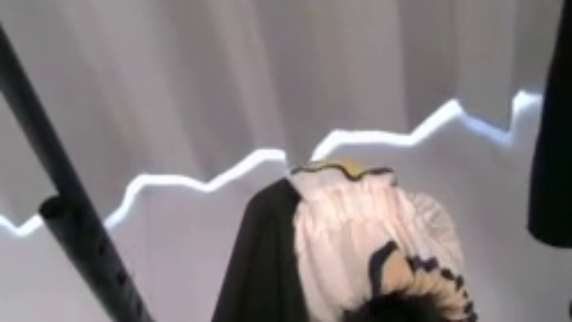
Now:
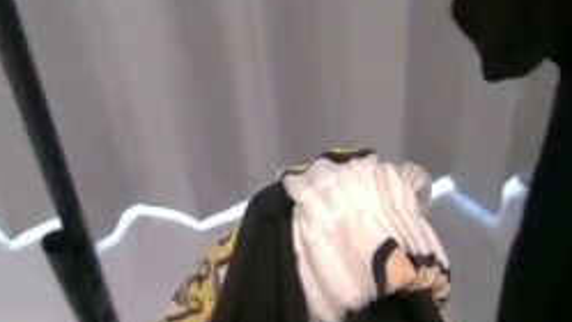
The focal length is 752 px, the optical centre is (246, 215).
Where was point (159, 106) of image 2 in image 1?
[147, 66]
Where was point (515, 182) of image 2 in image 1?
[524, 95]
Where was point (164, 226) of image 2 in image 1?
[170, 192]
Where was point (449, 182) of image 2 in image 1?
[455, 106]
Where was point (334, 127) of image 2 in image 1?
[330, 68]
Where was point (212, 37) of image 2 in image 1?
out of view
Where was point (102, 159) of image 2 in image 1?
[97, 128]
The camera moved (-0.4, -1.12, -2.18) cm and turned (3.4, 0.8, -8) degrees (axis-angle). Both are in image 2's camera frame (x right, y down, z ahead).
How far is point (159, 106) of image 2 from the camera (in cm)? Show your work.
In image 1: (147, 66)
Lens distortion: small
Without the rotation = (147, 66) rotated by (-3.4, -0.8, 8) degrees = (156, 99)
Shift in y = 99 - 106 = -7 px, too small to triangulate
Estimated depth ≈ 134.1 cm
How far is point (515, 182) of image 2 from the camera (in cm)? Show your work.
In image 1: (524, 95)
Lens distortion: small
Without the rotation = (524, 95) rotated by (-3.4, -0.8, 8) degrees = (521, 179)
Shift in x = 521 - 515 = 6 px, too small to triangulate
Estimated depth ≈ 153.0 cm
